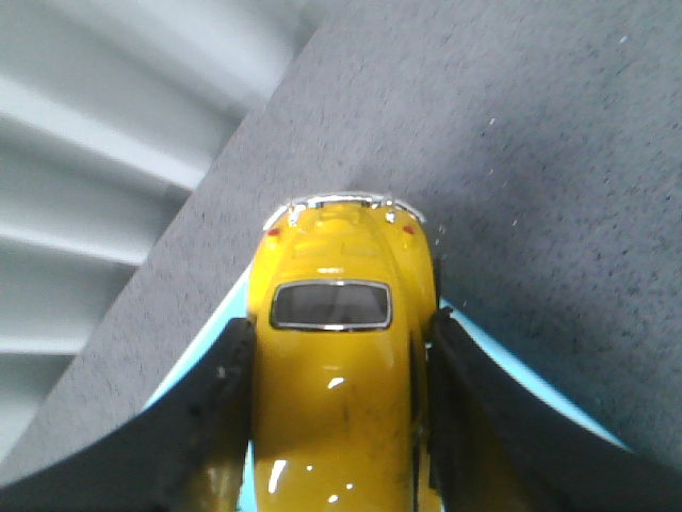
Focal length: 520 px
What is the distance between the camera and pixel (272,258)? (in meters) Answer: It's 0.118 metres away.
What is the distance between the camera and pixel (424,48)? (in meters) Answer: It's 0.413 metres away.
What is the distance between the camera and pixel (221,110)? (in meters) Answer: It's 0.489 metres away.
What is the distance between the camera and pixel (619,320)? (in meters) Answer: It's 0.310 metres away.
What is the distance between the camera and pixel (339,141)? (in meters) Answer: It's 0.428 metres away.
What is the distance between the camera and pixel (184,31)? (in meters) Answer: It's 0.418 metres away.
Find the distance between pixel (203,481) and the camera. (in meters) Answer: It's roughly 0.062 metres from the lens.
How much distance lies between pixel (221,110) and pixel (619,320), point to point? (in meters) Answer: It's about 0.367 metres.
